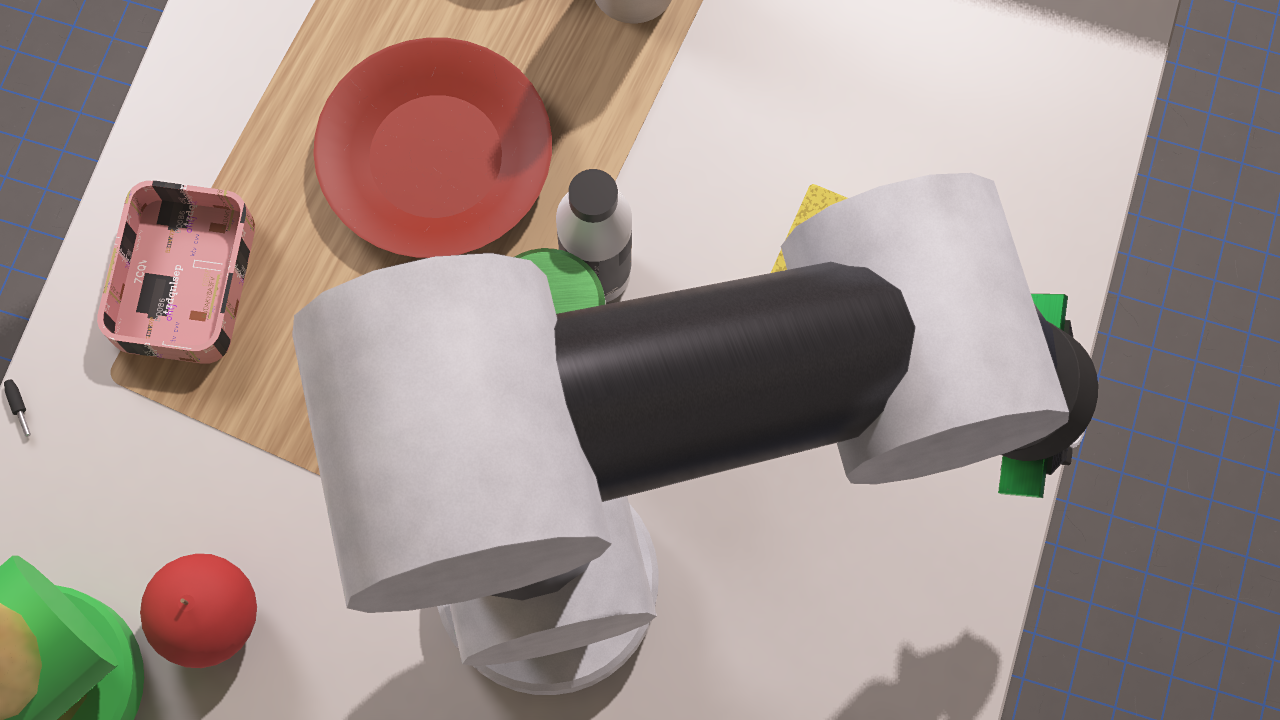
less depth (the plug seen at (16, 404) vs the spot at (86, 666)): the spot at (86, 666)
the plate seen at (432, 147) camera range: 1203 millimetres
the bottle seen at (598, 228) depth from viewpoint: 1061 millimetres
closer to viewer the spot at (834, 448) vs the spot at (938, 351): the spot at (938, 351)
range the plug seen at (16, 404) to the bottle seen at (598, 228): 411 millimetres
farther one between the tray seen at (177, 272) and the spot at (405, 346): the tray seen at (177, 272)
